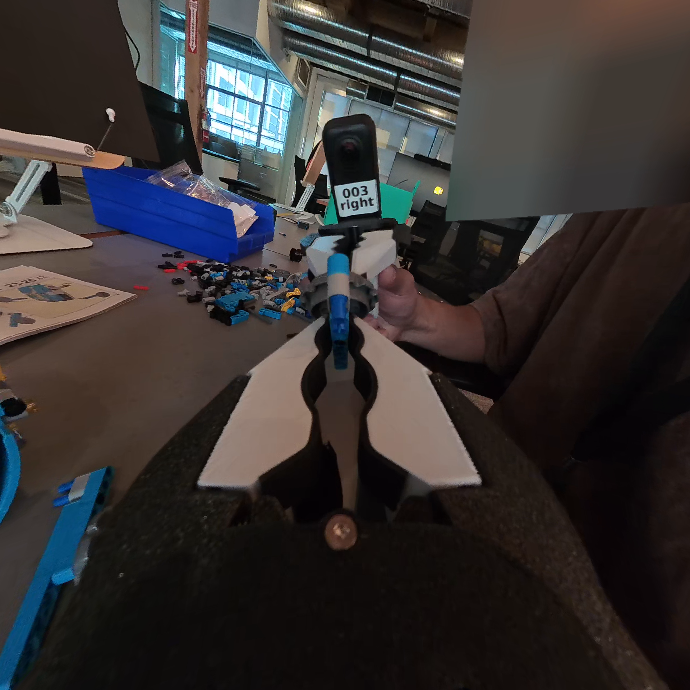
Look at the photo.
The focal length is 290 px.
Prompt: i need the depth for the spot at column 278, row 294
Response: approximately 487 mm

Prompt: Given 1000 mm, is the spot at column 142, row 125 nearer the camera than that? Write 1 for yes and 0 for no.
Response: 1

Prompt: Check the photo: how much farther is the spot at column 154, row 58 than the spot at column 79, row 281?
Response: approximately 3871 mm

Prompt: Depth to the spot at column 538, row 496, please.
Response: approximately 61 mm

Prompt: Compared with the spot at column 592, row 293, is the spot at column 25, row 609 closer to the camera? Write 1 for yes and 0 for no.
Response: 1

Prompt: Estimate the real-world distance between the spot at column 79, row 281 and the spot at column 142, row 125.
Response: approximately 300 mm

